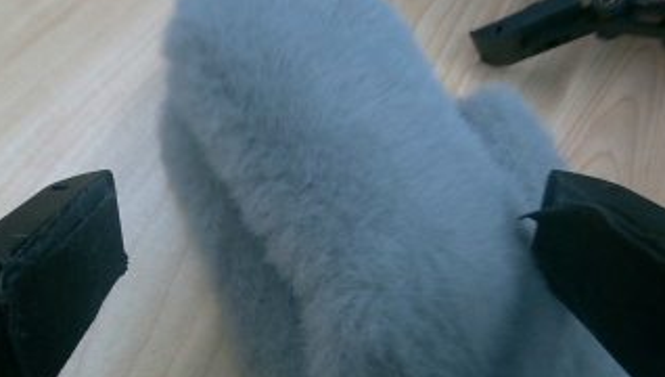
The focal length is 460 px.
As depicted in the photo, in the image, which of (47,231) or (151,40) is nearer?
(47,231)

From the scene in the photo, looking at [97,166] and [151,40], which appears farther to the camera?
[151,40]

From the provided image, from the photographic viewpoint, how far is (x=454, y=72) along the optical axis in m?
0.207

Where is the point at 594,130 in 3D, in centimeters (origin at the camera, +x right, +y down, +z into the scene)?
(11.6, -2.5, 21.1)

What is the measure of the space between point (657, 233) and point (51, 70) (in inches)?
7.37

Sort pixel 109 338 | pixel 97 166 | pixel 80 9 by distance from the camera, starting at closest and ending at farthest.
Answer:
1. pixel 109 338
2. pixel 97 166
3. pixel 80 9

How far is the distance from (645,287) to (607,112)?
0.577 feet

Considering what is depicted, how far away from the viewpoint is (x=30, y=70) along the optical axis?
0.162m

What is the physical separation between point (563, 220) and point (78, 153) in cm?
14.9

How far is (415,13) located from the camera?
217 millimetres

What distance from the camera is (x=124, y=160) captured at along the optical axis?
0.156 metres

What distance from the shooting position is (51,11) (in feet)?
0.571

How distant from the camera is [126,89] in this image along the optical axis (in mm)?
167

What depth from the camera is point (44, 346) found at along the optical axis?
60 mm

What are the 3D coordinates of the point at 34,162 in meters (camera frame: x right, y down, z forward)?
(-0.103, -0.009, 0.148)

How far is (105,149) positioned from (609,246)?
150 millimetres

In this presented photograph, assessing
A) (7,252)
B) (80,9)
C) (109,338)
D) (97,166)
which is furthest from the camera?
(80,9)

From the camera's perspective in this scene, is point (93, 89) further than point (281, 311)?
Yes

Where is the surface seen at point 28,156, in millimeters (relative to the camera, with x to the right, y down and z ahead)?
(-105, -11, 149)

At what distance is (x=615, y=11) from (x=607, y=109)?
2.29 inches

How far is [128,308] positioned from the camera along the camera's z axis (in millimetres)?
136

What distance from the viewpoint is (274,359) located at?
5.19 inches

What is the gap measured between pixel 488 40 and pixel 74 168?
0.168m
